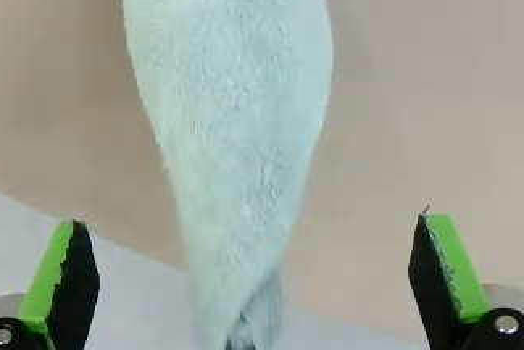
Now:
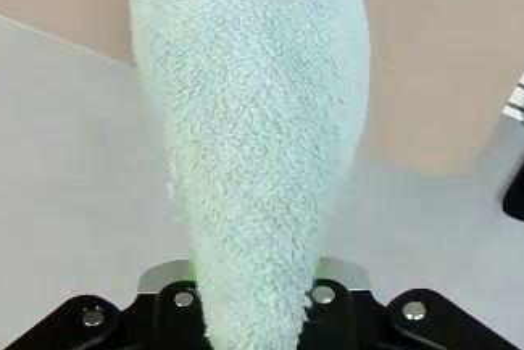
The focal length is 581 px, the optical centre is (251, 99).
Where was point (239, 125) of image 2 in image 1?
moved
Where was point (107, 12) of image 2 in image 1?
[70, 158]
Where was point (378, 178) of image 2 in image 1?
hidden
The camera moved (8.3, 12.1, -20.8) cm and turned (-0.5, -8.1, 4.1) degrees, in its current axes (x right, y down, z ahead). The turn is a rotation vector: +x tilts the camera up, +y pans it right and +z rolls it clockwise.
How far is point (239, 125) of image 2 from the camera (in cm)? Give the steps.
In image 1: it moved, so can't triangulate
Depth by eye: about 11.7 cm
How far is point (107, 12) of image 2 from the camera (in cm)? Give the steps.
In image 1: (70, 158)
Lens distortion: too large to triangulate
Depth by eye: about 54.4 cm
